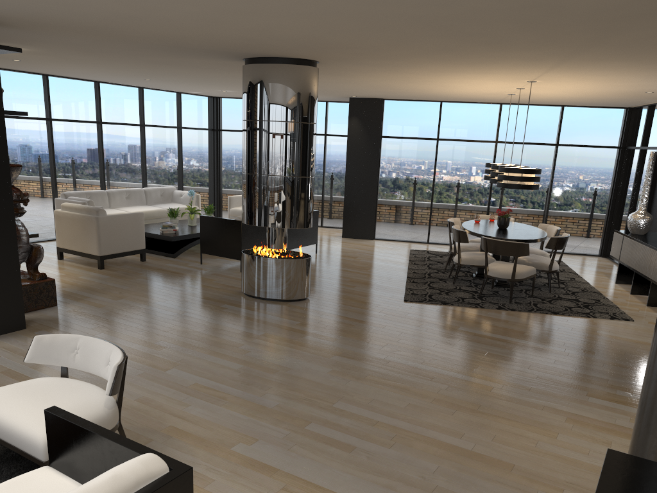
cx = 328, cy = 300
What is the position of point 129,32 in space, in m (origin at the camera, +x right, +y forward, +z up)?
(-1.76, 5.03, 2.38)

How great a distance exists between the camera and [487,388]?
4.65 m

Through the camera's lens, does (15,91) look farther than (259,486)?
Yes

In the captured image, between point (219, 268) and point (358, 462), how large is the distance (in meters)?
5.46

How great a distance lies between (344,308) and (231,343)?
1755 mm

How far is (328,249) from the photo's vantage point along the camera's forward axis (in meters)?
10.3

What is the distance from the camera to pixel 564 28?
13.2 feet

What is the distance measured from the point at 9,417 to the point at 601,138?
35.0 ft

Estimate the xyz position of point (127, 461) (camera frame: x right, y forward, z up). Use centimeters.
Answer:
(-69, 195, -55)

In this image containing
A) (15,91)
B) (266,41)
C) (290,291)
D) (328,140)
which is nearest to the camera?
(266,41)

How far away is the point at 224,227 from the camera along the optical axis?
822cm

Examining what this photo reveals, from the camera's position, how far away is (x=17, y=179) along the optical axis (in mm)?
9238

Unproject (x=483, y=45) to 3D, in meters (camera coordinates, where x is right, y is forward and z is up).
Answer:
(1.32, 4.82, 2.17)

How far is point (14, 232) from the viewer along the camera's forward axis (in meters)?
5.23

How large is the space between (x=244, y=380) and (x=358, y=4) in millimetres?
2842

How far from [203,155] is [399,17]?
31.0 feet

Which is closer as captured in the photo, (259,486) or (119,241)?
(259,486)

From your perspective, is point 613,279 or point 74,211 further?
point 613,279

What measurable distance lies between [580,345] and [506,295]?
6.14 feet

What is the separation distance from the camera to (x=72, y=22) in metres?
4.68

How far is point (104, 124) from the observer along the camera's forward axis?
10.4m

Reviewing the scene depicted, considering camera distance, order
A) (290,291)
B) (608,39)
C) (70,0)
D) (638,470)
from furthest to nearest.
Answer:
1. (290,291)
2. (608,39)
3. (70,0)
4. (638,470)

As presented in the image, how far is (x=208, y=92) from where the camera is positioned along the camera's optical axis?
11376 millimetres
